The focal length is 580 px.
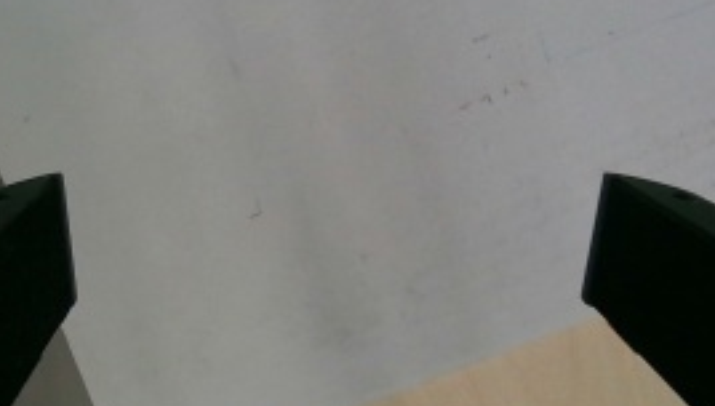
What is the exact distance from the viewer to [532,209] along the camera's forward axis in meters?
0.29

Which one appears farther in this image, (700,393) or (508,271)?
(508,271)

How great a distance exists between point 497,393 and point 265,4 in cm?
22.9

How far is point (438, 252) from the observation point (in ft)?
0.93

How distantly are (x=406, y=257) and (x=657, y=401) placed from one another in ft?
0.55

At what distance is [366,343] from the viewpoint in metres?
0.28

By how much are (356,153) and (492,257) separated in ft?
0.27

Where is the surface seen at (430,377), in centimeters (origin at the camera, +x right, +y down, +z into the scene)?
(3.4, 8.3, 29.1)

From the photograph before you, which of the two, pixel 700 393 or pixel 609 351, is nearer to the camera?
pixel 700 393

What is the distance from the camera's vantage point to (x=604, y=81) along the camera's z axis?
0.940 feet

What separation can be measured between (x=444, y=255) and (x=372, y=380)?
69 millimetres

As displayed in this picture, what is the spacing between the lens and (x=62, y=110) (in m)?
0.24

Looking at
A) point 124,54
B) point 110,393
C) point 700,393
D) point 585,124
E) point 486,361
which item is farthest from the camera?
point 486,361

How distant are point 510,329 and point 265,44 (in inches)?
7.02

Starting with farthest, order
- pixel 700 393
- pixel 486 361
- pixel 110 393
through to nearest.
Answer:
pixel 486 361 > pixel 110 393 > pixel 700 393

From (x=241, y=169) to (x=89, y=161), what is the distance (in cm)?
6.8

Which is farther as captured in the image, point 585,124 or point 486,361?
point 486,361

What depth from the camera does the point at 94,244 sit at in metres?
0.25

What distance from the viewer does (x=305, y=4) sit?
253mm

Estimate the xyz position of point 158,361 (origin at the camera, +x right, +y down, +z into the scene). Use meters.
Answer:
(-0.092, 0.074, 0.264)

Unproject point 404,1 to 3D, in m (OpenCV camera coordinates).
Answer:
(0.021, -0.091, 0.262)

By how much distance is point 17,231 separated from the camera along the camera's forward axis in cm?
7.7

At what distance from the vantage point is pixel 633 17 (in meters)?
0.28
